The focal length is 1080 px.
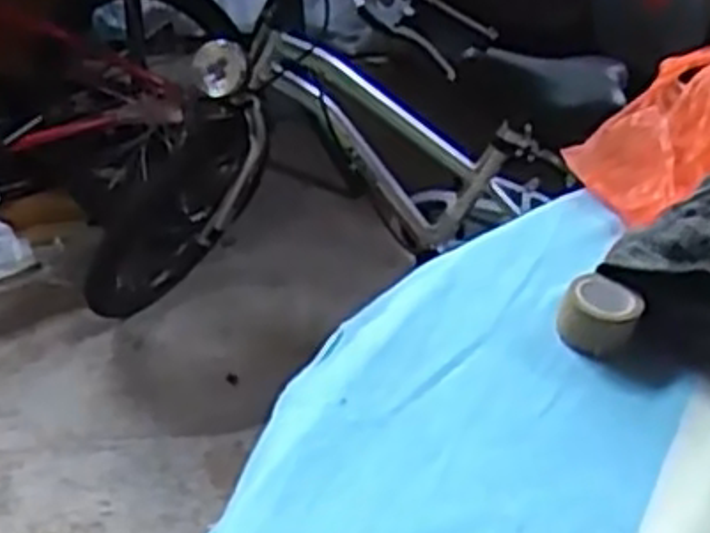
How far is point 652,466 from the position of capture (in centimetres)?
49.3

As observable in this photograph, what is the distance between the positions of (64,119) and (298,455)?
1.517 m

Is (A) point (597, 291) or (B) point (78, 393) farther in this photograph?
(B) point (78, 393)

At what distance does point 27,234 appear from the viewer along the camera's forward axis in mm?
2058

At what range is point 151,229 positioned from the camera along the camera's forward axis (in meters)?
1.778

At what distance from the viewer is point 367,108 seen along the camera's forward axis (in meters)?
1.611

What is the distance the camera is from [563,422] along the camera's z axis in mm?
506

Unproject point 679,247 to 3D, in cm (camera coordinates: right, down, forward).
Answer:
(16.6, -0.9, 57.0)

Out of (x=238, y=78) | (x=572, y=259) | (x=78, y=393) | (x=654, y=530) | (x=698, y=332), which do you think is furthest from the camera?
(x=78, y=393)

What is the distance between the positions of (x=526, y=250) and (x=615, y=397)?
0.387 ft

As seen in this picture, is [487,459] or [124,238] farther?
[124,238]

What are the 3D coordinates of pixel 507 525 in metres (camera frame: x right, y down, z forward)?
(0.063, 0.107, 0.445)

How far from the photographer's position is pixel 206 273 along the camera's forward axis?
78.79 inches

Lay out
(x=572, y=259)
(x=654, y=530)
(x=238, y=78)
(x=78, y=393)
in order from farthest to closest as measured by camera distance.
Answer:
(x=78, y=393)
(x=238, y=78)
(x=572, y=259)
(x=654, y=530)

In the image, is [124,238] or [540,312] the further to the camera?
[124,238]

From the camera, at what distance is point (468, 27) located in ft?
4.584

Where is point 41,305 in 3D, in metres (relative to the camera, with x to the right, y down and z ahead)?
(-0.553, 0.069, 1.861)

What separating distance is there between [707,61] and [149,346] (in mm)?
1270

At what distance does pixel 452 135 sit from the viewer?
65.00 inches

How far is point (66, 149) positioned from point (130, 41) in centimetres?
83.4

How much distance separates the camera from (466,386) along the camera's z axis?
51.2cm

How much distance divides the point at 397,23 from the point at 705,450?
0.919 m

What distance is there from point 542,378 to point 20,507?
1.158 metres
